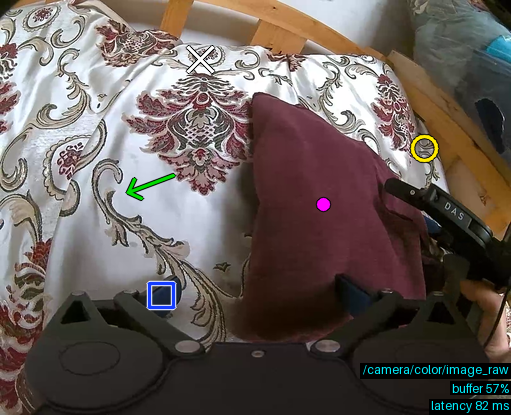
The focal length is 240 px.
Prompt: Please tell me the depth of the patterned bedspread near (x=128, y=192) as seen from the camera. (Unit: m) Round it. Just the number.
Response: 0.18

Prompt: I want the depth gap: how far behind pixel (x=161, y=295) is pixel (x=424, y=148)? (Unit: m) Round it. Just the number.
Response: 0.30

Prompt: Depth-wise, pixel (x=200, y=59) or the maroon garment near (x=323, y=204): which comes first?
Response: maroon garment near (x=323, y=204)

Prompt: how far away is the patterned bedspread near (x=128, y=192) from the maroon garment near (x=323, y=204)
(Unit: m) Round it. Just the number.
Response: 0.16

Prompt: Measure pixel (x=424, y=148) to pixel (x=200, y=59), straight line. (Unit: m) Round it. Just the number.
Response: 0.48

